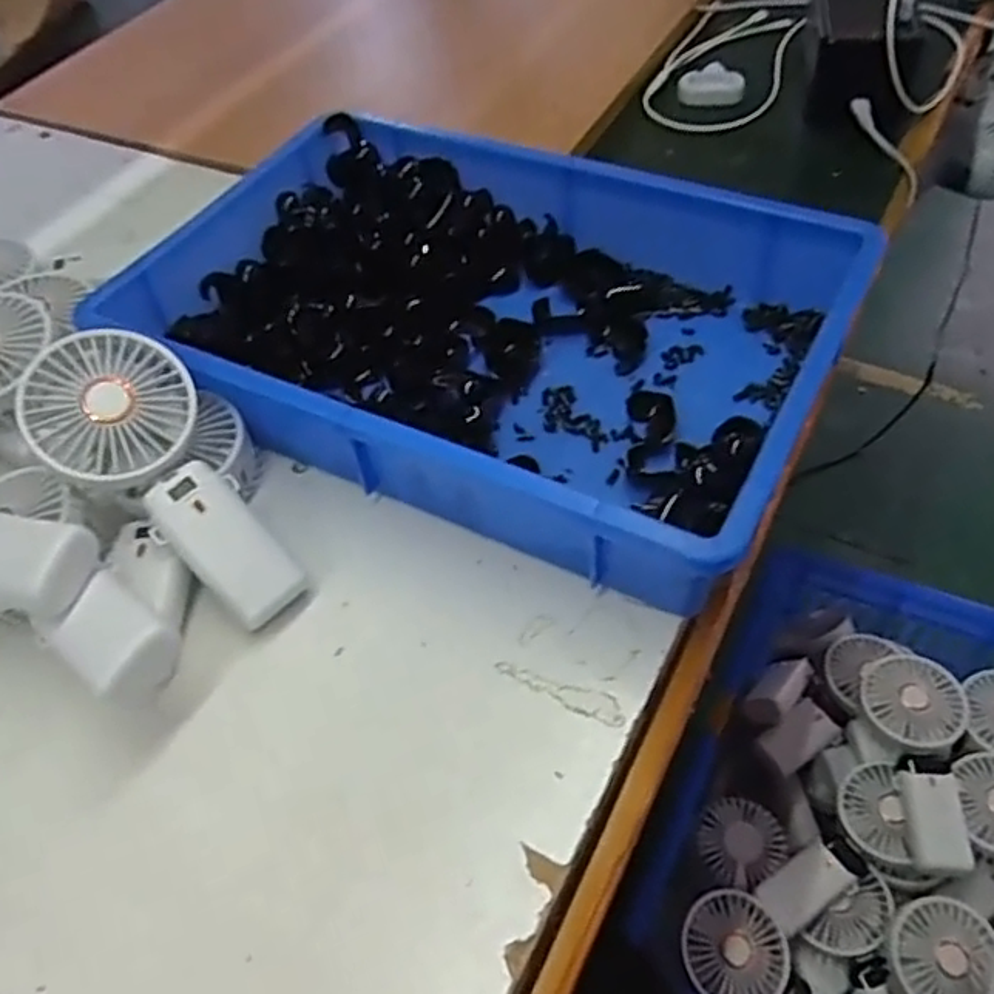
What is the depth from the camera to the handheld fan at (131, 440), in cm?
48.1
